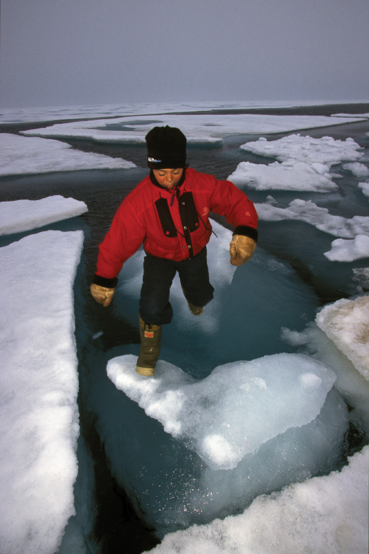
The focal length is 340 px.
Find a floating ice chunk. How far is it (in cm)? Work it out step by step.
Pixel: (229, 401)
Endpoints: (117, 387), (325, 397)
Span in pixels = √((325 − 117)² + (397 − 387)²) = 208 px
Actual span ≈ 108.9 cm
Distance from the camera = focal length × actual span ÷ span in pixels = 340 × 108.9 ÷ 208 = 178.0 cm
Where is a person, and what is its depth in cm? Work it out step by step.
Pixel: (172, 237)
Endpoints: (136, 370), (184, 136)
Span in pixels = √((184 − 136)² + (370 − 136)²) = 239 px
Actual span ≈ 126.4 cm
Distance from the camera = focal length × actual span ÷ span in pixels = 340 × 126.4 ÷ 239 = 179.8 cm
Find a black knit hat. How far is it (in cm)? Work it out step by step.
Pixel: (165, 147)
Endpoints: (162, 127), (169, 168)
Span in pixels = √((169 − 162)² + (168 − 127)²) = 42 px
Actual span ≈ 19.9 cm
Distance from the camera = focal length × actual span ÷ span in pixels = 340 × 19.9 ÷ 42 = 161.1 cm
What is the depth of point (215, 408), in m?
1.745
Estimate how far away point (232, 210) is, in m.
1.832
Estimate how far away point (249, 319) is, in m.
2.376
